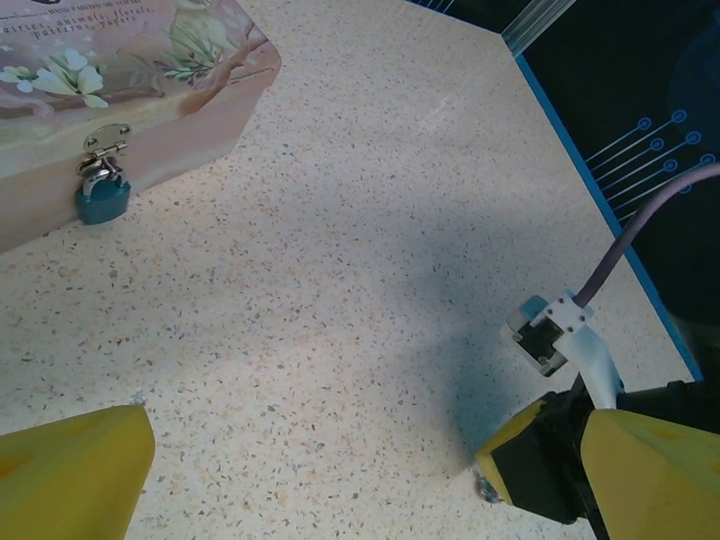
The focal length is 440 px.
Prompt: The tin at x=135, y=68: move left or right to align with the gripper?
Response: right

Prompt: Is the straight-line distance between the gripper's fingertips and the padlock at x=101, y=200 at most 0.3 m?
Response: Yep.

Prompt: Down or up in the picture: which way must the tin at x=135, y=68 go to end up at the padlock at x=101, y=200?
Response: down

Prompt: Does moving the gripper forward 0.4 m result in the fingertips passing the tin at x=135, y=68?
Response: Yep.

